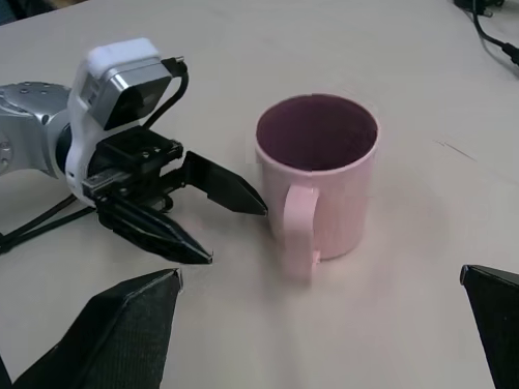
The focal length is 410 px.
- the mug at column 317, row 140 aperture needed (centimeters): 7.0
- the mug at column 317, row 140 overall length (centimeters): 11.8
